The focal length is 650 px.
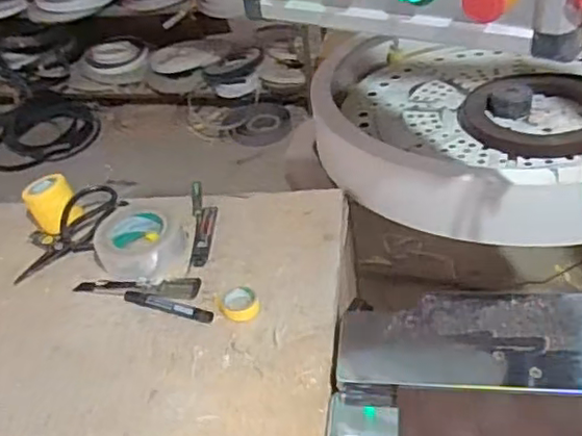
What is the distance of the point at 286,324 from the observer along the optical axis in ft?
2.571

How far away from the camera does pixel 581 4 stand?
54.3cm

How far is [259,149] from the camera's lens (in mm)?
2740

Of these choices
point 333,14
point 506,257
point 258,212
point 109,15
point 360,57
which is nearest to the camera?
point 333,14

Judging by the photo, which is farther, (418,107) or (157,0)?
(157,0)

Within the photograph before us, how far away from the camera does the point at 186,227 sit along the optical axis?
944 mm

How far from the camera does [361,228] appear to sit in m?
2.170

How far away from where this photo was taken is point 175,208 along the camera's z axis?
3.291ft

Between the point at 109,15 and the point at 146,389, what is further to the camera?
the point at 109,15

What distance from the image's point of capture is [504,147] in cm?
100.1

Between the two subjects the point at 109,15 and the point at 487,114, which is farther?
the point at 109,15

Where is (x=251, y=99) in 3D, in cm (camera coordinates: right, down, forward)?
(-17.5, -52.6, 288.5)

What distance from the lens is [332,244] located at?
0.886 m

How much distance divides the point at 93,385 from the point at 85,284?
0.194 meters

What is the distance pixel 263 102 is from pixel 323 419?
229.8cm

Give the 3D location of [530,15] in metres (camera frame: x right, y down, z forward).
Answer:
(0.211, -0.179, 0.569)

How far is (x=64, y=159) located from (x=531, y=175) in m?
2.387

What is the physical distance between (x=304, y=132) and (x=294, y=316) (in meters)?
0.460

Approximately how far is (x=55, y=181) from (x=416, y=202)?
0.536 meters

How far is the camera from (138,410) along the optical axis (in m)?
0.716

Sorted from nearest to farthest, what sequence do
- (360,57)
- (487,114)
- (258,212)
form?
(258,212)
(487,114)
(360,57)

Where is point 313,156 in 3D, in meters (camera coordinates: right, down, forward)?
(0.040, -0.108, 1.141)

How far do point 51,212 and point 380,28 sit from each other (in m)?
0.571
